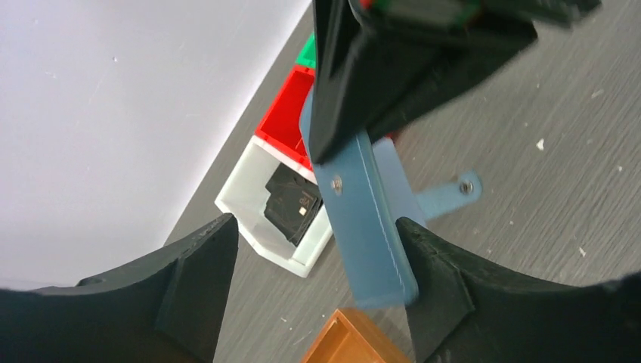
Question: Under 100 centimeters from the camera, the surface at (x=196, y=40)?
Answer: yes

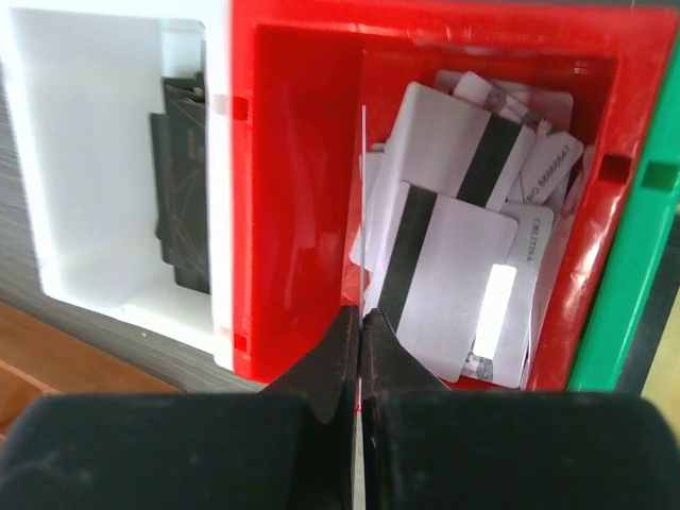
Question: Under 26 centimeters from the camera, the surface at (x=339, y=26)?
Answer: yes

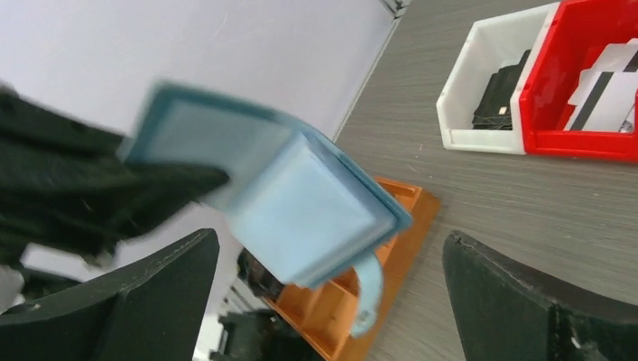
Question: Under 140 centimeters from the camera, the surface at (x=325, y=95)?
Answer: yes

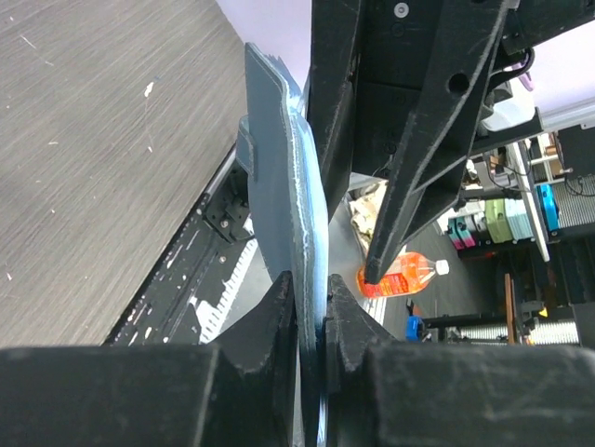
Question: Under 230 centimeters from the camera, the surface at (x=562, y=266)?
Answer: no

